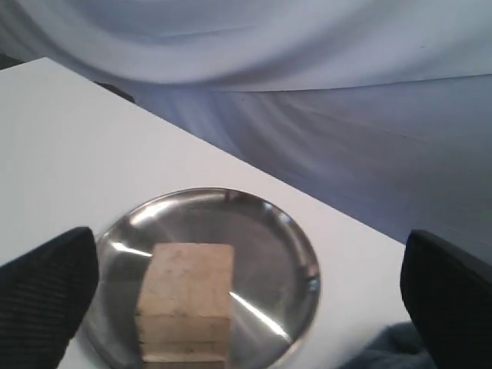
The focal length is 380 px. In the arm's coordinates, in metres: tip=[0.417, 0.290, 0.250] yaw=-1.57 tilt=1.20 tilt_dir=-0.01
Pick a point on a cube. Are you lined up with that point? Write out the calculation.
Cube: at (187, 300)
Going straight down, the gripper lands: below the picture
Error right in the picture ≈ -0.040 m
Error up in the picture ≈ 0.100 m
Picture right, in the arm's axes = (cos(yaw), sin(yaw)) = (cos(-1.57), sin(-1.57)) = (0.001, -1.000)
Picture up, in the arm's axes = (-sin(yaw), cos(yaw)) = (1.000, 0.001)
Move = error right · picture right + error up · picture up = -0.040 · (0.001, -1.000) + 0.100 · (1.000, 0.001) = (0.100, 0.040) m
Goal = tip + move = (0.417, 0.290) + (0.100, 0.040) = (0.517, 0.330) m
Length of the move = √(0.100² + 0.040²) = 0.108 m
Lined up (within 0.02 m)? 0.108 ≥ 0.02, so no
